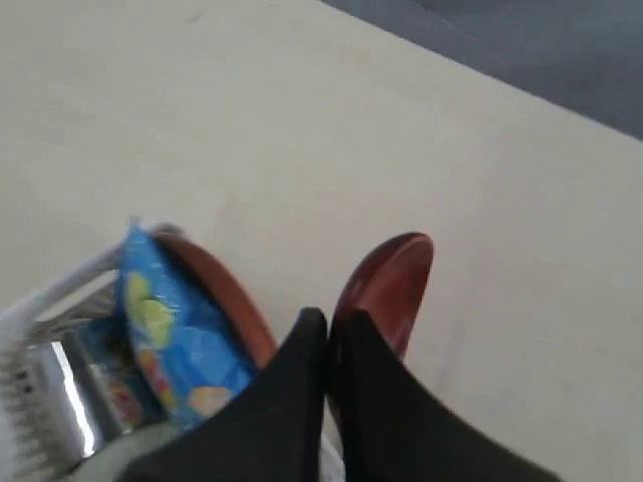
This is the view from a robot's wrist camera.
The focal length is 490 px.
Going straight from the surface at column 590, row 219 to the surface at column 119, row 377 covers 377 millimeters.
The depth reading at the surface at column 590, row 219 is 415 millimeters.
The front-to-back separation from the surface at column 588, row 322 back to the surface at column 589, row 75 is 407 millimeters.
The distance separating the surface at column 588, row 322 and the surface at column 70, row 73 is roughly 464 millimeters.
